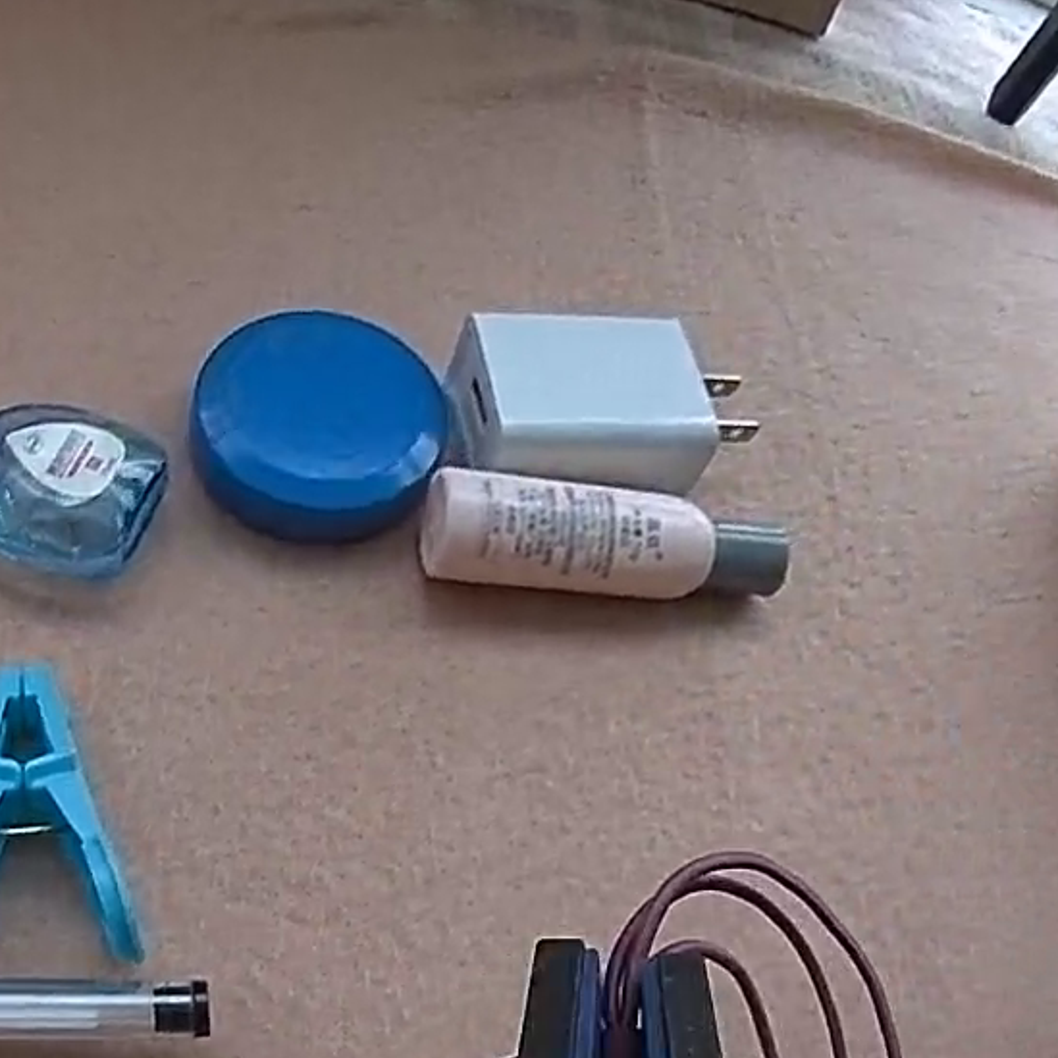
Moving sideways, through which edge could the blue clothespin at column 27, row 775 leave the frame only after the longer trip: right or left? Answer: Right.
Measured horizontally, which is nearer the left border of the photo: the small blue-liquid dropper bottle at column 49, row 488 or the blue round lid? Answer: The small blue-liquid dropper bottle.
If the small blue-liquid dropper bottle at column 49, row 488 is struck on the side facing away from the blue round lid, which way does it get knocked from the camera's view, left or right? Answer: Right.
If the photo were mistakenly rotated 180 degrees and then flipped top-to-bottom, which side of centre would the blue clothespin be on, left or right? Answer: Right.
